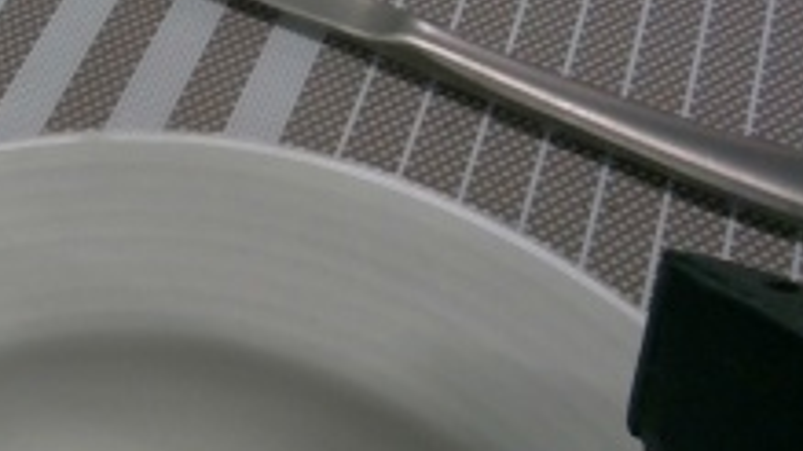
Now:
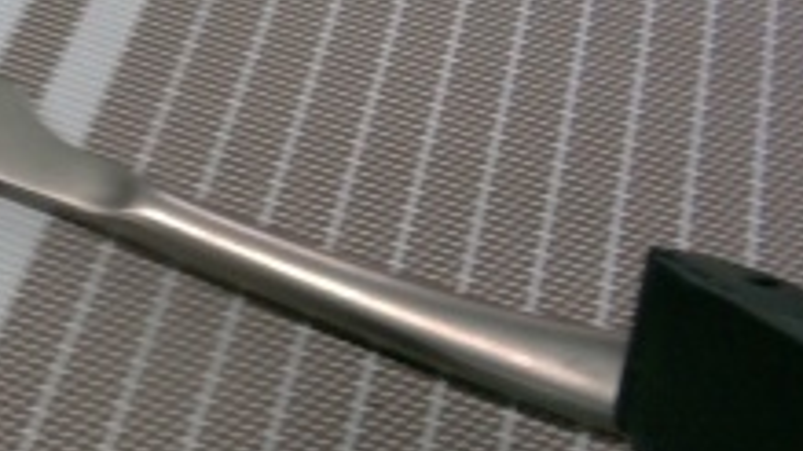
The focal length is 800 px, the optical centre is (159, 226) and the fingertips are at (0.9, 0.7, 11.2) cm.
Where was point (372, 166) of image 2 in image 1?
[601, 8]
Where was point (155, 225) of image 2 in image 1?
[417, 49]
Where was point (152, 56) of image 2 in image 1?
out of view
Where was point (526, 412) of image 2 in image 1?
[744, 222]
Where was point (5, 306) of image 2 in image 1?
[288, 107]
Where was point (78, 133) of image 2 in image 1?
out of view
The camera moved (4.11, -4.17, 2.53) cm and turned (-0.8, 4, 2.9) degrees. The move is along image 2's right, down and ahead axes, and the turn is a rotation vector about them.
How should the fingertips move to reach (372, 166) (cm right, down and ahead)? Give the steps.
In image 1: (601, 8)
Lens distortion: small
Without the rotation = (601, 8) rotated by (0.8, -4, -2.9) degrees = (521, -16)
Parallax in y = -16 − 166 = -182 px
Pixels from centre = -16 − 226 = -242 px
Depth = (focal length × move down − pixels from centre × move ahead) / parallax = (800 × (-4.17) − (-242) × 2.53) / (-182) = (-3336 − (-612.26)) / (-182) = -2723.74 / (-182) = 15.0 cm
Right of the camera = (x − centre x) × depth / focal length = (372 − 159) × 15.0 / 800 = 4.0 cm
Down from the camera = (y − centre y) × depth / focal length = (166 − 226) × 15.0 / 800 = -1.1 cm
Offset = (right, down, depth) − fingertips = (4.0, -1.1, 15.0) − (0.9, 0.7, 11.2) = (3.1, -1.8, 3.8) cm
Between the fingers? no
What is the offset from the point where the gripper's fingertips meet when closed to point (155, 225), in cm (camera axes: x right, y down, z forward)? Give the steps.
In image 1: (417, 49)
Lens distortion: small
Without the rotation = (417, 49) rotated by (0.8, -4, -2.9) degrees = (348, 30)
Parallax in y = 30 − 225 = -195 px
Pixels from centre = 30 − 226 = -196 px
Depth = (focal length × move down − pixels from centre × move ahead) / parallax = (800 × (-4.17) − (-196) × 2.53) / (-195) = (-3336 − (-495.88)) / (-195) = -2840.12 / (-195) = 14.6 cm
Right of the camera = (x − centre x) × depth / focal length = (155 − 159) × 14.6 / 800 = -0.1 cm
Down from the camera = (y − centre y) × depth / focal length = (225 − 226) × 14.6 / 800 = 0.0 cm
Offset = (right, down, depth) − fingertips = (-0.1, 0.0, 14.6) − (0.9, 0.7, 11.2) = (-1.0, -0.7, 3.4) cm
Between the fingers? no
